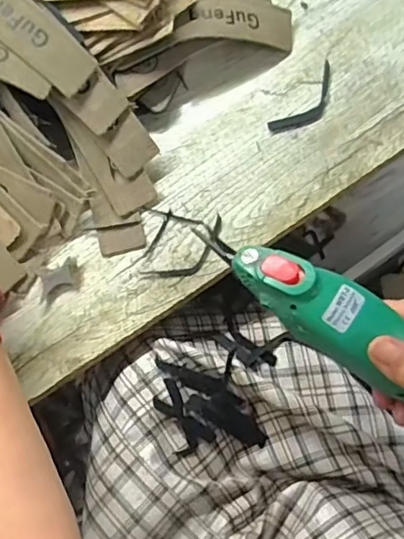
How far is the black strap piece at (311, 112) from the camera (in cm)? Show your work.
Edge pixels: (330, 65), (269, 132)
Real size ≈ 7.4 cm
Apparent size = √((330 - 269)² + (132 - 65)²) = 91 px
Focal length ≈ 550 px
Distance from the camera = focal length · real size / apparent size = 550 · 7.4 / 91 = 44.7 cm
